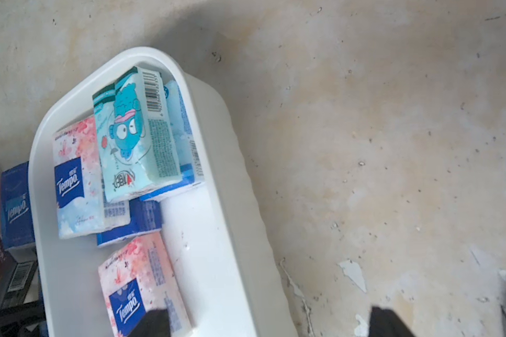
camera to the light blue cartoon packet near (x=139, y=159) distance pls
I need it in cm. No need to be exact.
~22 centimeters
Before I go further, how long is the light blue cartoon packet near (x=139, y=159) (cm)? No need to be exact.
~8 centimeters
